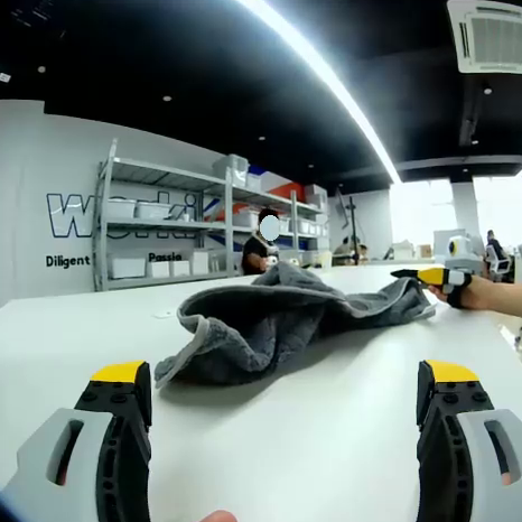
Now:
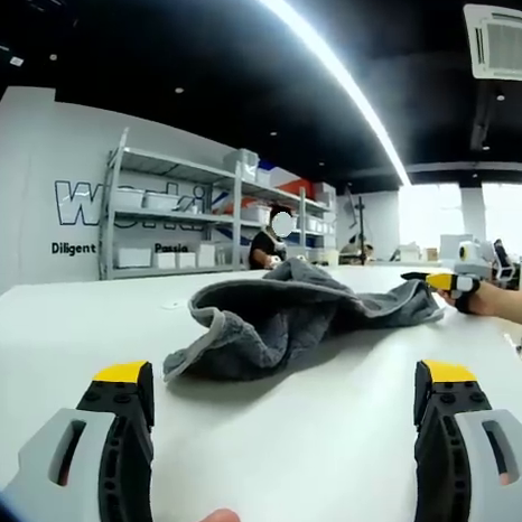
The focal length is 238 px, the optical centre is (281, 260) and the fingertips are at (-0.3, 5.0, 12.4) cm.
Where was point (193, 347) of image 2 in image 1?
[181, 354]
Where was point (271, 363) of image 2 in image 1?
[259, 367]
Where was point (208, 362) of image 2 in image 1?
[196, 368]
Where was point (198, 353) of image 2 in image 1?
[186, 359]
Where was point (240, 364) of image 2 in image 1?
[228, 369]
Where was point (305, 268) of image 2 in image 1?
[292, 272]
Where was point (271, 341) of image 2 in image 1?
[258, 345]
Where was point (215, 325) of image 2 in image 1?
[200, 331]
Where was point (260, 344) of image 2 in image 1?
[246, 349]
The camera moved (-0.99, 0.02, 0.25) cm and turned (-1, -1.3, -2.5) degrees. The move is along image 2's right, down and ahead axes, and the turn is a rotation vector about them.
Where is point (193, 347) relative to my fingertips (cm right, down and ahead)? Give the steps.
In image 1: (181, 354)
Lens distortion: too large to triangulate
Estimated depth ≈ 15.4 cm
Right of the camera ≈ -6.4 cm
Down from the camera ≈ 6.2 cm
Offset = (right, down, depth) − fingertips = (-6.4, 6.2, 15.4) − (-0.3, 5.0, 12.4) = (-6.1, 1.2, 3.0) cm
Between the fingers? no
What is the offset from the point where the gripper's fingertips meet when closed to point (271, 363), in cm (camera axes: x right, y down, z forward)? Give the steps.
In image 1: (259, 367)
Lens distortion: too large to triangulate
Estimated depth ≈ 18.6 cm
Right of the camera ≈ -0.9 cm
Down from the camera ≈ 8.6 cm
Offset = (right, down, depth) − fingertips = (-0.9, 8.6, 18.6) − (-0.3, 5.0, 12.4) = (-0.6, 3.6, 6.2) cm
Between the fingers? no
